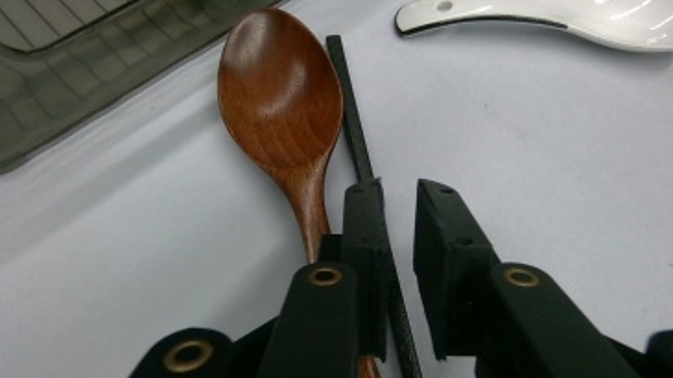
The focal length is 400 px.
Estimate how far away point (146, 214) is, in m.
0.130
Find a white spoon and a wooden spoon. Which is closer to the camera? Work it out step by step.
White spoon: pixel (672, 10), depth ≈ 16.3 cm
Wooden spoon: pixel (281, 91), depth ≈ 14.0 cm
Compare the depths: 14.0 < 16.3
Answer: wooden spoon
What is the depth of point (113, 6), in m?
0.171
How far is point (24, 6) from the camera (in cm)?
16.9
